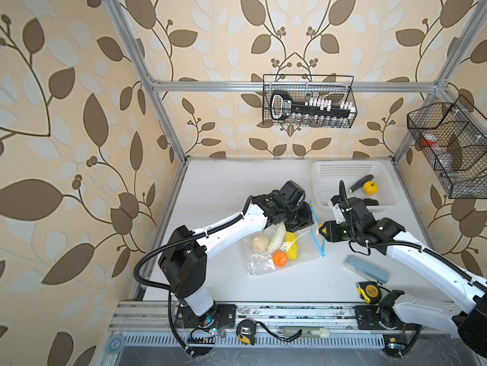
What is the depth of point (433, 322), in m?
0.532
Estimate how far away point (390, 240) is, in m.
0.532
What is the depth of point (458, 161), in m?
0.807
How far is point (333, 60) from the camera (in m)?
0.867
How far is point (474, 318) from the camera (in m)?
0.402
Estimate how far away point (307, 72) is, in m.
0.907
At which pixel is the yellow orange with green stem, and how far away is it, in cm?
(370, 188), 102.8 cm
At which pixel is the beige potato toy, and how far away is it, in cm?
(261, 244), 87.1 cm
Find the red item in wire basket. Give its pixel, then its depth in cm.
(428, 140), 82.4 cm
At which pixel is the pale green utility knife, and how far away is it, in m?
(298, 332), 0.722 m
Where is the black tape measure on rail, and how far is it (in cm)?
(246, 328), 70.4 cm
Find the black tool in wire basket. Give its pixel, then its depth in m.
(283, 106), 0.855 m
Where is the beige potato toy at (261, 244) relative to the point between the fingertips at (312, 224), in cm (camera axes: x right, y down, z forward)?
-18.9, 9.2, 7.3
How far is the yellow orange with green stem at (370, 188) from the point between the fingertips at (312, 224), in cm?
39.9
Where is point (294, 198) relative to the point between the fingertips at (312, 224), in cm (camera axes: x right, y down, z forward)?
-7.8, -10.2, -15.4
